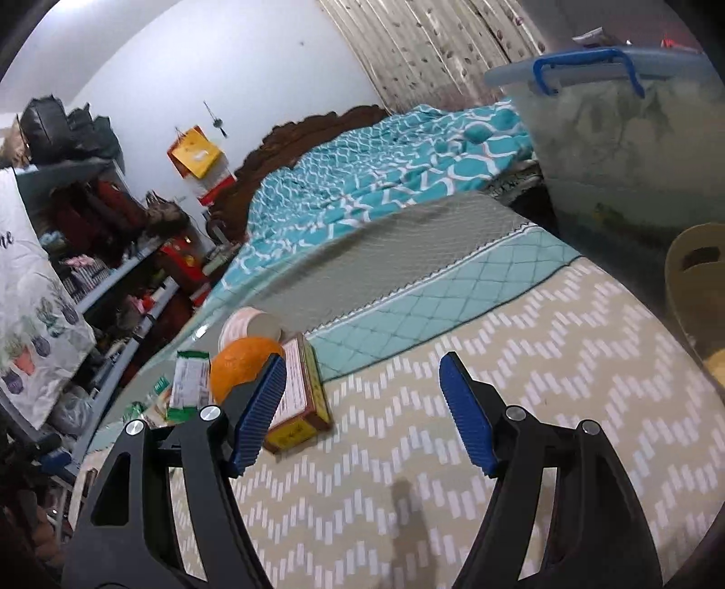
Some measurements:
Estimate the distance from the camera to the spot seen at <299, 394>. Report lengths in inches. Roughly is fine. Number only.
8
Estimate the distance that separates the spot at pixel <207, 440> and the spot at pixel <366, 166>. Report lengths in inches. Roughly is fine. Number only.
53
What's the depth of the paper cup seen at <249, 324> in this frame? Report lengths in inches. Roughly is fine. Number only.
13
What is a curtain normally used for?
A curtain is normally used to cover a window and block light or give privacy.
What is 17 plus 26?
17 plus 26 is 43.
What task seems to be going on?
The gripper seems to be getting ready to pick up one of the small items grouped on the bed.
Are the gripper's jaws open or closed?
The gripper's jaws are open.
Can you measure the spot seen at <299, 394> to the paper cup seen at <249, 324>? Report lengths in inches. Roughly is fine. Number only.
6
